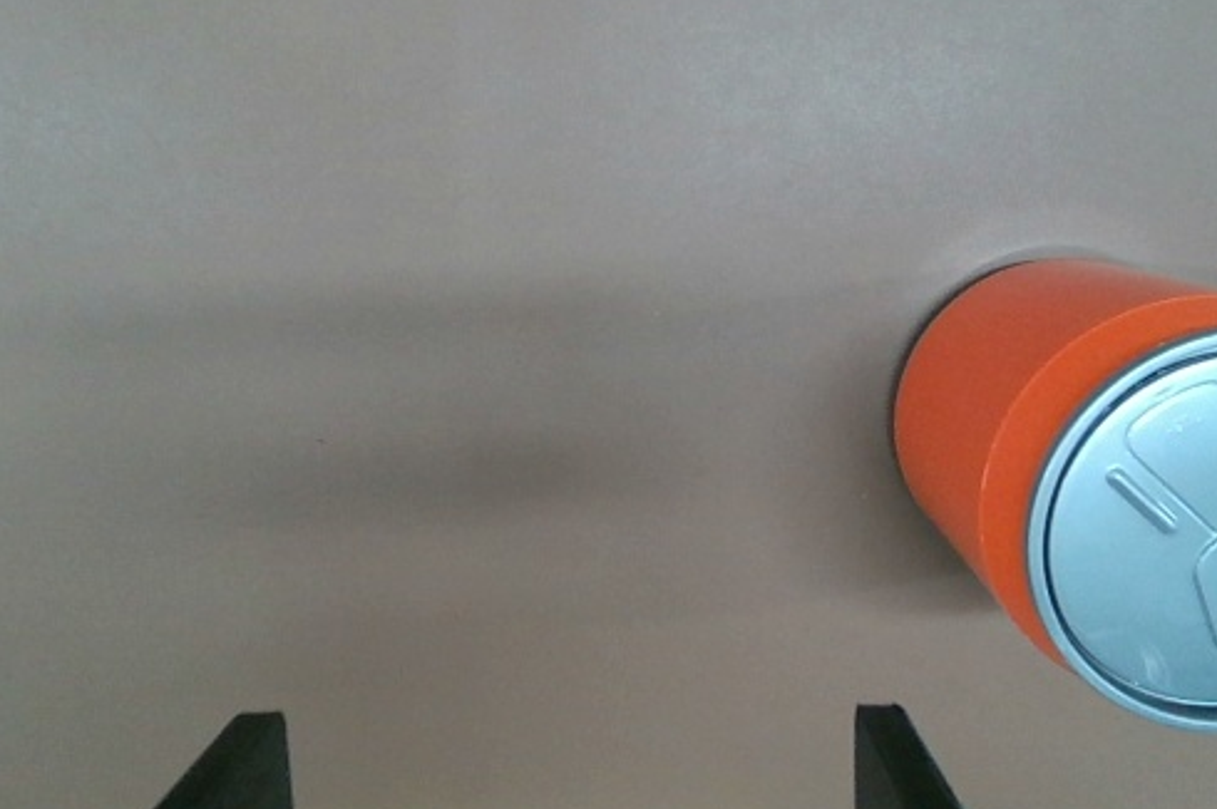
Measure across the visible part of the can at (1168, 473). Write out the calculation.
Real span: about 16.9 cm
Edge pixels: (1115, 701), (1212, 290)
Span in pixels = sqrt((1212 - 1115)^2 + (701 - 290)^2) = 422 px
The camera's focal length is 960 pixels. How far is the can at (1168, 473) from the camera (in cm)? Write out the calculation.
Depth = focal length * real span / span in pixels = 960 * 16.9 / 422 = 38.4 cm
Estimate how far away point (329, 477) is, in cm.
59.7
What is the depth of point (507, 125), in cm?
54.8
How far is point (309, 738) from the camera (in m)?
0.634
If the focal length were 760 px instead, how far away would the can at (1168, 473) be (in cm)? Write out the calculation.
Depth = focal length * real span / span in pixels = 760 * 16.9 / 422 = 30.4 cm
